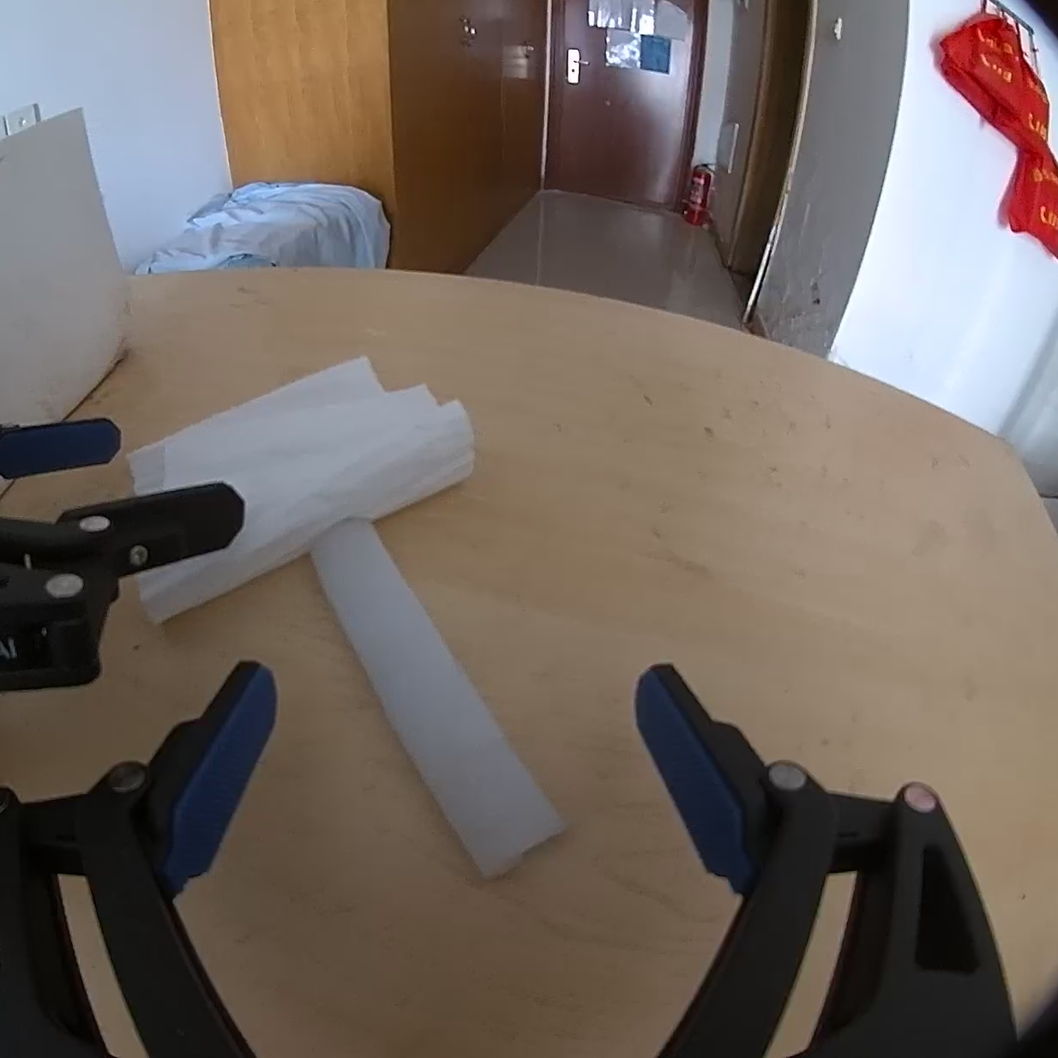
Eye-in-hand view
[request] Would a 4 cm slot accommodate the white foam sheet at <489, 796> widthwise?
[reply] yes
